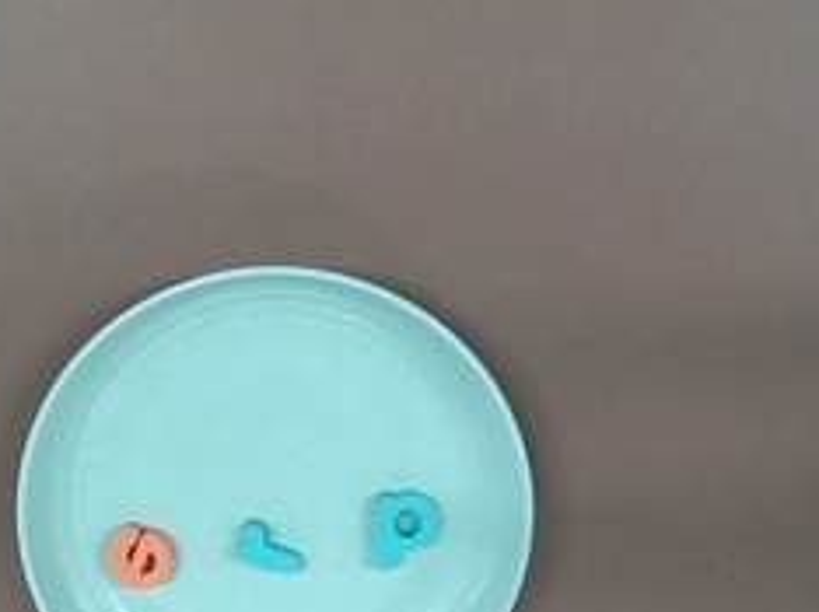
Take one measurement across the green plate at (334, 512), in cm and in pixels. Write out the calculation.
True size ~ 19.9 cm
Edges: (15, 512), (533, 512)
Size in the image = 533 - 15 = 518 px
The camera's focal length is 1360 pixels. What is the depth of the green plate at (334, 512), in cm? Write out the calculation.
Depth = focal length * true size / size in the image = 1360 * 19.9 / 518 = 52.2 cm
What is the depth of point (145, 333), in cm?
51.7
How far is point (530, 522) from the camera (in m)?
0.524
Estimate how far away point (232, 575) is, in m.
0.548
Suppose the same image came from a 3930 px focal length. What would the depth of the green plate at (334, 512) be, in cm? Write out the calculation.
Depth = focal length * true size / size in the image = 3930 * 19.9 / 518 = 151.0 cm
